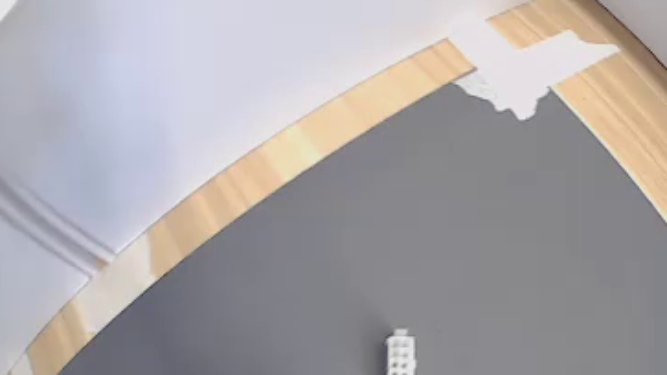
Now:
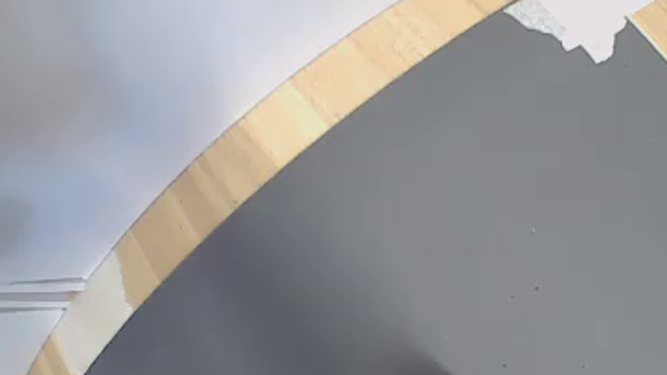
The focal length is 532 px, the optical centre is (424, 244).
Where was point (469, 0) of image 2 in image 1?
[429, 74]
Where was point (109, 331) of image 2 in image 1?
[130, 296]
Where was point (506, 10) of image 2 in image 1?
[455, 82]
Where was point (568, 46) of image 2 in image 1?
[499, 109]
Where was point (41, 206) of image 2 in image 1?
[112, 163]
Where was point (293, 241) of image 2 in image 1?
[290, 234]
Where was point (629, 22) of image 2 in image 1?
[551, 91]
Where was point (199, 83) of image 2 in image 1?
[239, 106]
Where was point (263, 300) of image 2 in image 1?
[264, 275]
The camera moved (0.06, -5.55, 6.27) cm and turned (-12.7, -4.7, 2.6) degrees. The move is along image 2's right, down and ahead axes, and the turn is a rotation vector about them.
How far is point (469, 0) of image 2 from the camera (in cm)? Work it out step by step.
Same point in image 1: (429, 74)
Lens distortion: too large to triangulate
Depth by eye ≈ 19.0 cm
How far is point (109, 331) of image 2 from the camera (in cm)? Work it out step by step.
Same point in image 1: (130, 296)
Lens distortion: too large to triangulate
Depth by eye ≈ 17.6 cm
